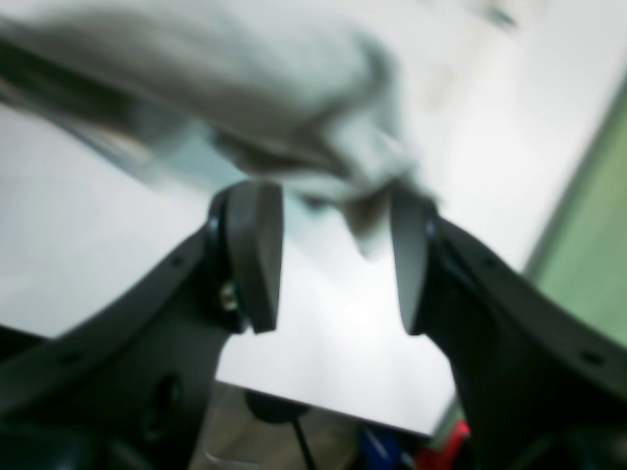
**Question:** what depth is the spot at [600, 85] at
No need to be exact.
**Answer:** approx. 25 centimeters

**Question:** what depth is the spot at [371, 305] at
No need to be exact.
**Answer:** approx. 23 centimeters

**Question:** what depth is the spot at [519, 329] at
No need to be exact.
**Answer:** approx. 6 centimeters

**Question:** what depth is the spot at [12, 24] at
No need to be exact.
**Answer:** approx. 14 centimeters

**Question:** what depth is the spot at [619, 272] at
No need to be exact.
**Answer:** approx. 30 centimeters

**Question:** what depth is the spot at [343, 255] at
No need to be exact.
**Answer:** approx. 22 centimeters

